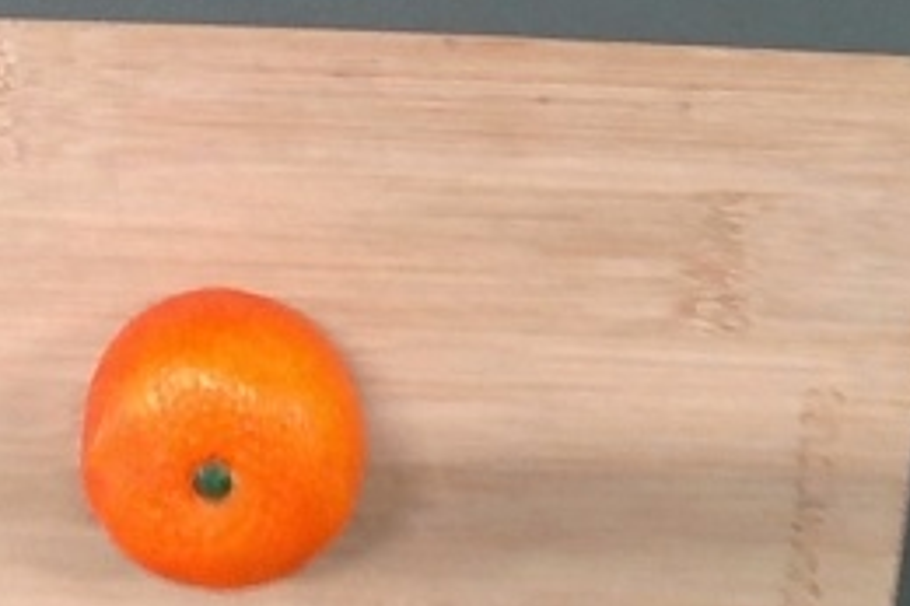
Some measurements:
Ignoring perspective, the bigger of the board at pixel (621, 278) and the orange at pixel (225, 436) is the board.
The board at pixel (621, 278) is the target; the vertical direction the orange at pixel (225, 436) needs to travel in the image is up.
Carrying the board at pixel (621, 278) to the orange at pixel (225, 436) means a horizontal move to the left in the frame.
